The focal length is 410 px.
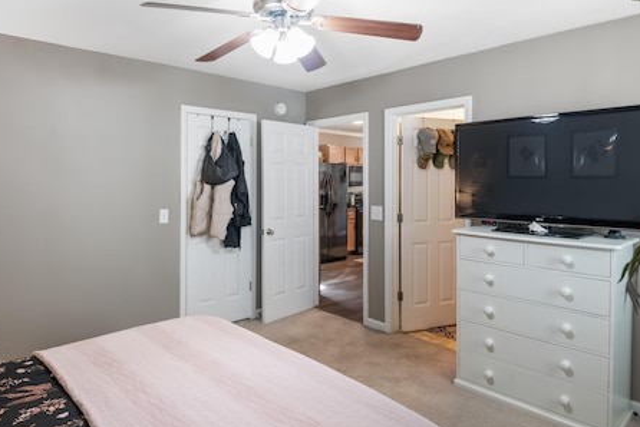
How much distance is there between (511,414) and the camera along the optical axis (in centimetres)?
260

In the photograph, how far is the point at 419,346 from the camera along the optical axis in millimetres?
3555

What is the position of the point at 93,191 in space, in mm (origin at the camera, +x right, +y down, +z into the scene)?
(-1723, -175, 3056)

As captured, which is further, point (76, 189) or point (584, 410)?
point (76, 189)

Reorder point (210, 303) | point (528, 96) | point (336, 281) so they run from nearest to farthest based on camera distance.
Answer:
1. point (528, 96)
2. point (210, 303)
3. point (336, 281)

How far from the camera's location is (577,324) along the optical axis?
241cm

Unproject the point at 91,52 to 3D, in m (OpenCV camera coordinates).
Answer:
(-1.73, -1.22, 2.94)

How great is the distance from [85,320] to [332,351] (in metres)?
1.90

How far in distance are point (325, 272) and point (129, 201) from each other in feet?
11.3

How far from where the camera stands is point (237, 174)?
146 inches

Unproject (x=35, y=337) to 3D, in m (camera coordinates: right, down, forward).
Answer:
(-1.99, 0.85, 2.87)

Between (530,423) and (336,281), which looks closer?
(530,423)

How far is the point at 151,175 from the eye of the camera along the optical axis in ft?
11.0

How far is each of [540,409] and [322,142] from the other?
5159mm

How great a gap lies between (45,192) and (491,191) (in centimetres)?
311

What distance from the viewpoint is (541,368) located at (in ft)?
8.39

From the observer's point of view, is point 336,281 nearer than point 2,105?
No

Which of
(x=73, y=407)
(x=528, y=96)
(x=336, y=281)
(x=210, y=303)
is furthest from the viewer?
(x=336, y=281)

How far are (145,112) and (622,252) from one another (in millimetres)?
3361

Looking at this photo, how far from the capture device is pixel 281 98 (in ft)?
13.8

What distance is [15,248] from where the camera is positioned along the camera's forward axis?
8.96 feet

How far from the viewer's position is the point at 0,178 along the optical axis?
8.65 feet

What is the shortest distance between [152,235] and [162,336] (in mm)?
1563
